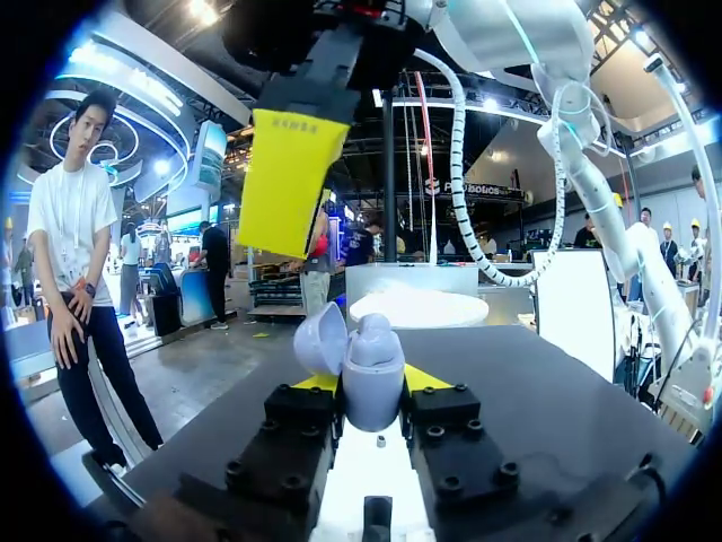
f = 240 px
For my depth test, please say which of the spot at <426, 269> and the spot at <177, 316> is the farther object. spot at <177, 316>
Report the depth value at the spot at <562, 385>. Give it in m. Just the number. 0.27
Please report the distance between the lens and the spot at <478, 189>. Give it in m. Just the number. 5.03
